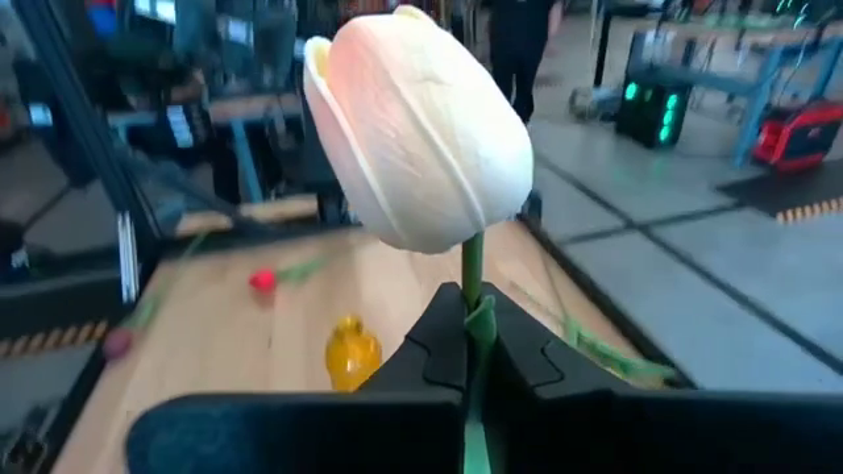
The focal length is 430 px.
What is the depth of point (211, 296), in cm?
75.3
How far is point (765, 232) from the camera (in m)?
2.268
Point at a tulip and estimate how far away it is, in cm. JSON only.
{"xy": [419, 131], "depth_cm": 7.8}
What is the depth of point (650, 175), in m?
2.944
